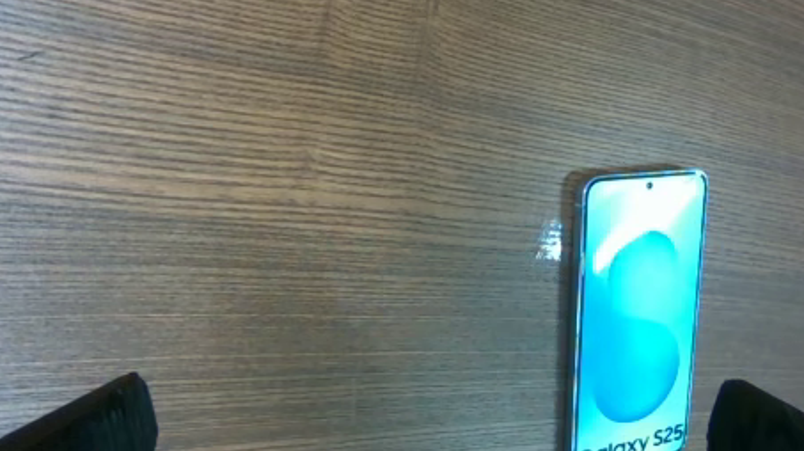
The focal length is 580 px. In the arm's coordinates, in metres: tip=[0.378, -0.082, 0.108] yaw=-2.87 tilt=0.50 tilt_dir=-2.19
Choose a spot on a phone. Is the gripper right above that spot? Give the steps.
Phone: at (639, 238)
Spot straight below the gripper: (303, 250)
Gap right in the image ≈ 0.148 m
Gap up in the image ≈ -0.005 m (measured in the arm's xy plane; from this camera angle, the point appears above the landing spot)
Image right, in the arm's axes = (cos(yaw), sin(yaw)) = (cos(-2.87), sin(-2.87)) = (-0.963, -0.268)
Image up, in the arm's axes = (-sin(yaw), cos(yaw)) = (0.268, -0.963)
Move = gap right * image right + gap up * image up = 0.148 * (-0.963, -0.268) + (-0.005) * (0.268, -0.963) = (-0.144, -0.035) m
New position = tip + move = (0.378, -0.082) + (-0.144, -0.035) = (0.234, -0.117) m
Distance to move = sqrt((-0.144)^2 + (-0.035)^2) = 0.148 m
Lined up (within 0.02 m)? 0.148 >= 0.02, so no
